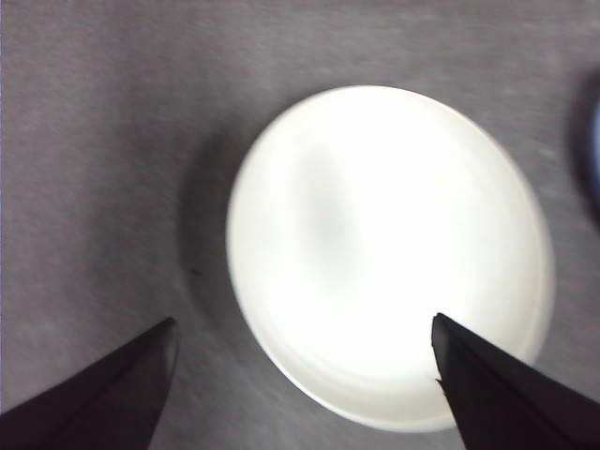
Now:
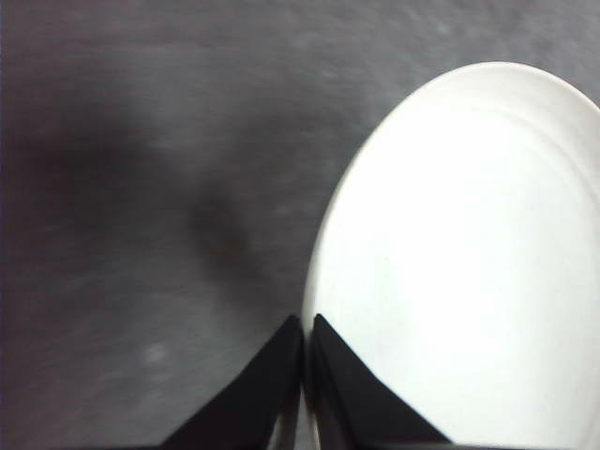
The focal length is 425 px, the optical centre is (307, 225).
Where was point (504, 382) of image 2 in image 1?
out of view
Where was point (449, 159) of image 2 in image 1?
out of view
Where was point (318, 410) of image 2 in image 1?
on the gripper
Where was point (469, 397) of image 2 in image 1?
out of view
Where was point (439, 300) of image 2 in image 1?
out of view
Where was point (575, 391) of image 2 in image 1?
out of view
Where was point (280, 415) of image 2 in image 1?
on the gripper
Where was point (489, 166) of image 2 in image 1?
out of view
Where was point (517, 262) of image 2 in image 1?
out of view
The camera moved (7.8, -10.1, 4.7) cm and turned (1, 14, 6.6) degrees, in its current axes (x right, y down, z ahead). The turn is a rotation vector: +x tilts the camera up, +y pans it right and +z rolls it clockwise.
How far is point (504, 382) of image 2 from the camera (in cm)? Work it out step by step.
In image 1: out of view, so can't triangulate
Depth by eye ≈ 16.8 cm
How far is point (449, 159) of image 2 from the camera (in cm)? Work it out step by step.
In image 1: out of view, so can't triangulate
Depth by eye ≈ 15.5 cm
